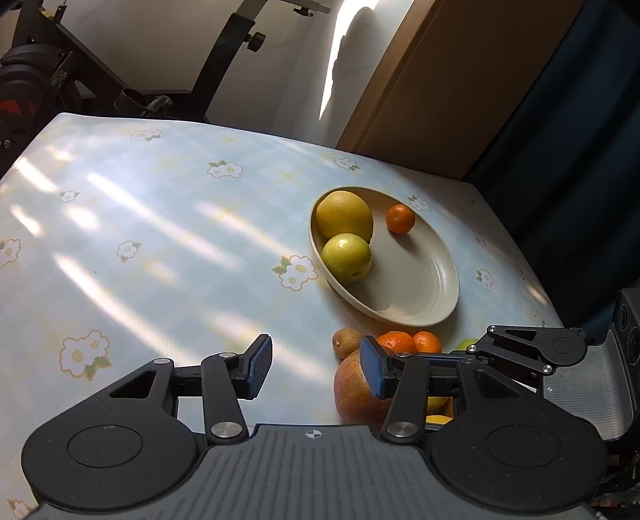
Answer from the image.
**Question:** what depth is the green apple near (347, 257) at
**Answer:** 10.5 in.

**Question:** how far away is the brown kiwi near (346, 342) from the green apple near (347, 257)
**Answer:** 3.0 in.

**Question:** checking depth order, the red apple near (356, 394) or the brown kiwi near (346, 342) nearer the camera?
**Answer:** The red apple.

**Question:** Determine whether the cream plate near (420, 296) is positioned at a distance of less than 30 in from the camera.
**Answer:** Yes.

